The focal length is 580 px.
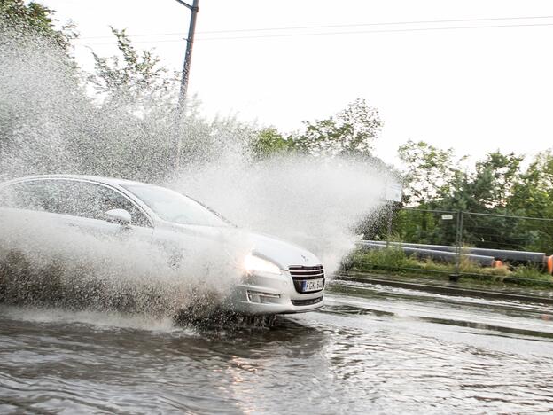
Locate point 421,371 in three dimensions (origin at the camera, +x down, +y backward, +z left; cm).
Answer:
(140, -502, -124)

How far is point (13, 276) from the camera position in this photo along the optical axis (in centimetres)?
653

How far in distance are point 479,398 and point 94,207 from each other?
15.0ft

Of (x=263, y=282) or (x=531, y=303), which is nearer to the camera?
(x=263, y=282)

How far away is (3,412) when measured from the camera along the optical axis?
3133 mm

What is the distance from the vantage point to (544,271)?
1744 cm

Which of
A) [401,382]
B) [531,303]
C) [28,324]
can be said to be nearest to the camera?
[401,382]

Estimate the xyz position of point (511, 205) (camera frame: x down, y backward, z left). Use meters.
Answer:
(-0.15, -40.70, -16.32)

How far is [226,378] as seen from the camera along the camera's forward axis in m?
4.24

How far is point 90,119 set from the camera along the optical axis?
1903 cm

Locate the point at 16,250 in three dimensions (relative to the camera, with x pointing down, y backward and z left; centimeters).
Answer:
(48, -641, 290)

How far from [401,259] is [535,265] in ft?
13.0

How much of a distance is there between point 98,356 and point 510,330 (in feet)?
19.6

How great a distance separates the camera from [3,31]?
56.2 feet

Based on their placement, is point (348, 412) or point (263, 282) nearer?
point (348, 412)

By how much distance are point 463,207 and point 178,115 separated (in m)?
23.7

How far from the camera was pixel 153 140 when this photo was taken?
1898 centimetres

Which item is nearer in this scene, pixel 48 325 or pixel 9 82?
pixel 48 325

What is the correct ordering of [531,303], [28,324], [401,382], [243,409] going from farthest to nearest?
[531,303] > [28,324] > [401,382] > [243,409]

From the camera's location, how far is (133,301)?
242 inches

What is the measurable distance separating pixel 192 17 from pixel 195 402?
564 inches

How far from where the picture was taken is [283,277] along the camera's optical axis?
6.10 m

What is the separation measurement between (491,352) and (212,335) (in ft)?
9.78
